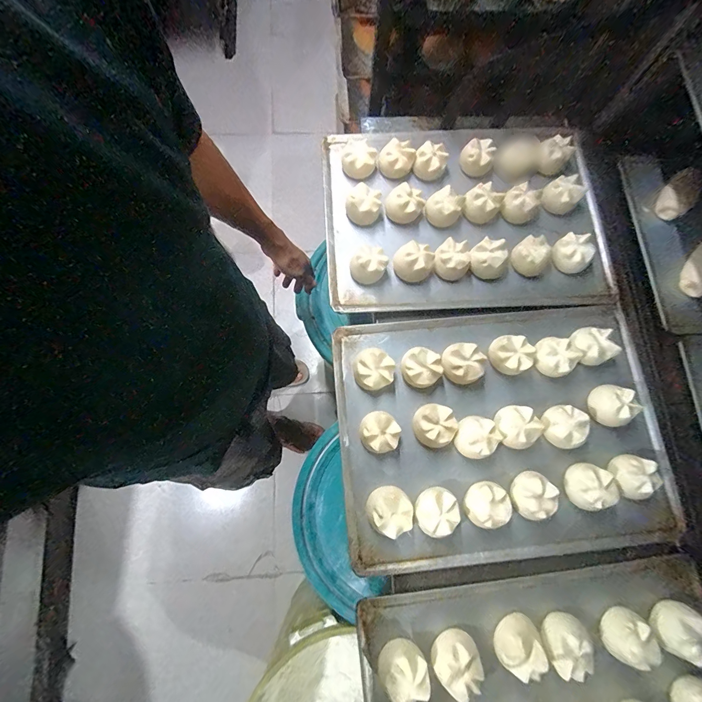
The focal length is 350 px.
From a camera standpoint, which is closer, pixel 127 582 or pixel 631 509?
pixel 631 509

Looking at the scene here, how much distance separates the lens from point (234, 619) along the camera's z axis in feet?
3.589

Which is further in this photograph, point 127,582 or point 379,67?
point 127,582

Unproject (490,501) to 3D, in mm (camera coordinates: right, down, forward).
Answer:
(174, 188, 433)

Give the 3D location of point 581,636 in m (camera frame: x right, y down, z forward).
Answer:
(0.269, 0.333, 0.405)

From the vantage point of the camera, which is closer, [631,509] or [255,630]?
[631,509]

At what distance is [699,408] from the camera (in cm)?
51.9

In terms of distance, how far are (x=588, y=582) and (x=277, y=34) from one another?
2.193 m

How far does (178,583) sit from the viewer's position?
1109mm

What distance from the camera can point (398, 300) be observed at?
52.5cm

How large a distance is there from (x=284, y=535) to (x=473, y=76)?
51.57 inches

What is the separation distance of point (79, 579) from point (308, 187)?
1.800 m

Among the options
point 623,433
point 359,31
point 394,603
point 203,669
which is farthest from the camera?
point 203,669

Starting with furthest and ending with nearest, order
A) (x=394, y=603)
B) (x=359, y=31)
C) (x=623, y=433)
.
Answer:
(x=359, y=31)
(x=623, y=433)
(x=394, y=603)

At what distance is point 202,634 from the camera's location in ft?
3.495

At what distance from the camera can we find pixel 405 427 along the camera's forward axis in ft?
1.607

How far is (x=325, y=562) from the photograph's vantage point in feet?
2.267

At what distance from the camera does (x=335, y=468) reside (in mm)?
726

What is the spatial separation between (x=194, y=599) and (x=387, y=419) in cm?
109.1

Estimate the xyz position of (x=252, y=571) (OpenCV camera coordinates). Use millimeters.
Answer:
(-319, 717, 1130)

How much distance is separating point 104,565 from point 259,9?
2291mm

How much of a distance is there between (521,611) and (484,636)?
5.6cm

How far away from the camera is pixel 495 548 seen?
0.456 meters
